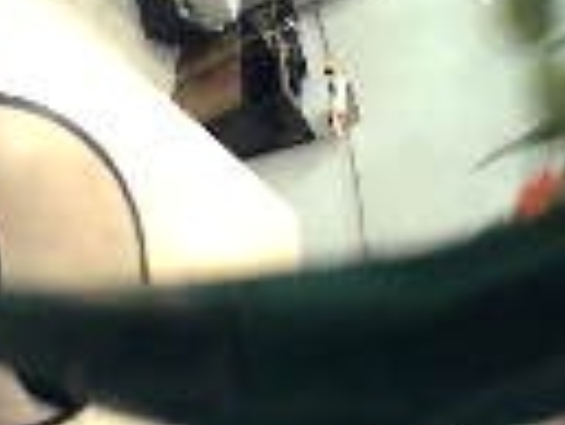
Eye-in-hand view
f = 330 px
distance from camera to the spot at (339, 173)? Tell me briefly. 1.74 metres from the camera.
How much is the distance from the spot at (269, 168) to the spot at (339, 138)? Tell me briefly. About 0.43 metres apart.
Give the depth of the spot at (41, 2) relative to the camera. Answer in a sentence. It's 0.33 metres away.
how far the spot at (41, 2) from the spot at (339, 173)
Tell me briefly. 1.55 metres or so.
